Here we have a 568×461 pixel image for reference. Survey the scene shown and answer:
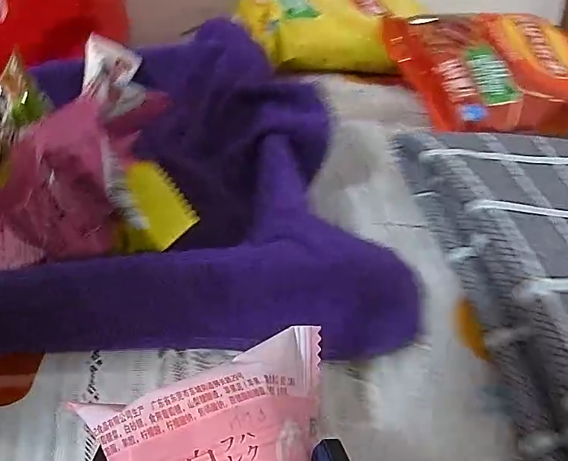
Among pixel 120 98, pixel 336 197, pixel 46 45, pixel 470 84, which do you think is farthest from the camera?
pixel 46 45

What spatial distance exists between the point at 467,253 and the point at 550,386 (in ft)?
0.226

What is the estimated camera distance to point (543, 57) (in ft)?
0.959

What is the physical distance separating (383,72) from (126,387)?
1.008 feet

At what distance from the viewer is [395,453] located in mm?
139

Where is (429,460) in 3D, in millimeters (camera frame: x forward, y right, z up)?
(137, 51, -73)

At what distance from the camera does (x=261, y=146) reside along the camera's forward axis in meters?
0.208

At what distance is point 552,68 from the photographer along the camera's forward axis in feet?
0.951

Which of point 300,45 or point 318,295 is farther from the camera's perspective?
point 300,45

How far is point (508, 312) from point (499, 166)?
8.3 cm

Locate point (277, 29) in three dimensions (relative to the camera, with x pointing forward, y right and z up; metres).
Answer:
(0.314, -0.001, 0.144)

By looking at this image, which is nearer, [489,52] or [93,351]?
[93,351]

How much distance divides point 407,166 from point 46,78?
240mm

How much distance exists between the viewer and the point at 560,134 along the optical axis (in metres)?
0.297

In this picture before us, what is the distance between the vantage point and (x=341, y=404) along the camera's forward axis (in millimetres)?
152

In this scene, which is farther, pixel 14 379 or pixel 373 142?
pixel 373 142

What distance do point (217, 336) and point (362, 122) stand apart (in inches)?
7.27

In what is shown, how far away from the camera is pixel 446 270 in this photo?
0.653 feet

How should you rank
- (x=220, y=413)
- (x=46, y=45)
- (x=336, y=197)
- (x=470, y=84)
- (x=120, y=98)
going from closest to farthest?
(x=220, y=413)
(x=120, y=98)
(x=336, y=197)
(x=470, y=84)
(x=46, y=45)

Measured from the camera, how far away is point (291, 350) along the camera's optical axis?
11.8 centimetres

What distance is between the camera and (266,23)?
12.58 inches

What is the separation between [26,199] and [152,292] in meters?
0.067

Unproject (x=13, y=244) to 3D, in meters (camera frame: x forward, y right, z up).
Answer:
(0.169, -0.109, -0.002)
